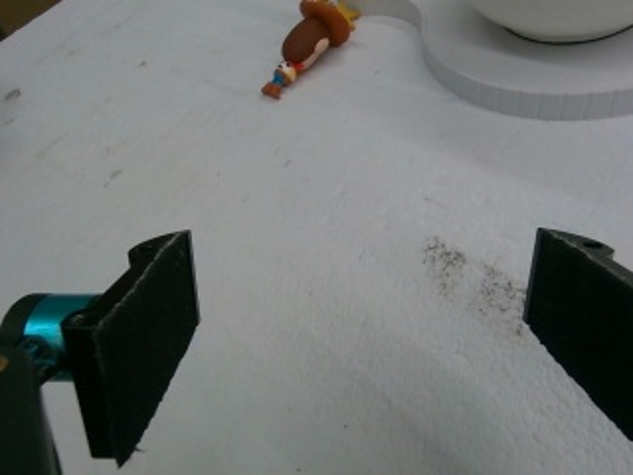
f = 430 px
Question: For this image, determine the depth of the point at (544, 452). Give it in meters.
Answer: Its depth is about 0.131 meters.

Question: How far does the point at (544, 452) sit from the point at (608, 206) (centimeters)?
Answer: The distance is about 10.0 centimeters.

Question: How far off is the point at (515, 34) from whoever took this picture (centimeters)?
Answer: 23.5 centimeters.

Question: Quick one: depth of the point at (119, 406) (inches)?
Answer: 2.7 inches or so.

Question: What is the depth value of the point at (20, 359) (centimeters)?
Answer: It's about 6.1 centimeters away.

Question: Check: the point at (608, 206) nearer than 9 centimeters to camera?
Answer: nope

